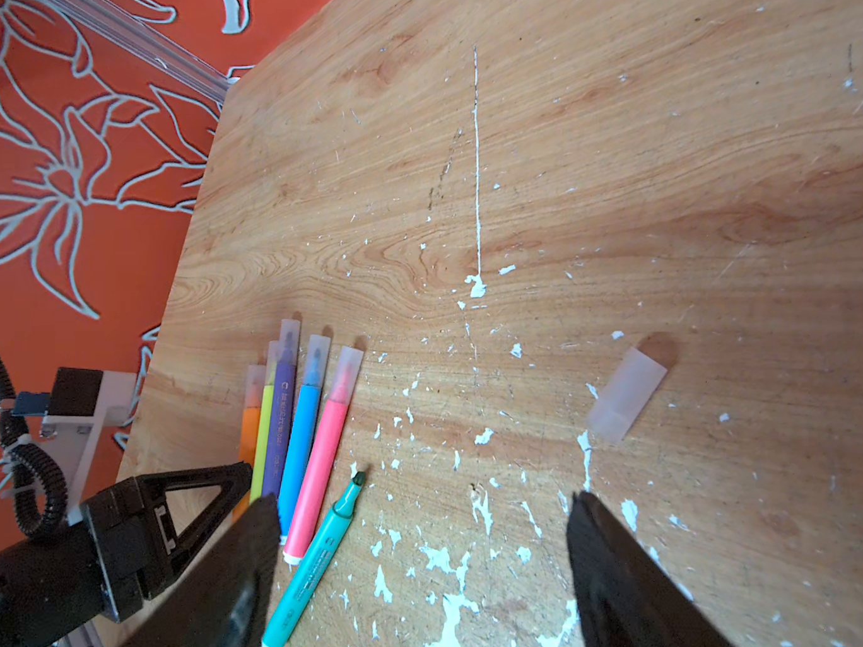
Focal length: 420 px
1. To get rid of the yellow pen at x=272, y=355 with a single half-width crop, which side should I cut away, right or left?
left
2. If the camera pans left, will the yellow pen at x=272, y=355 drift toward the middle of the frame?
yes
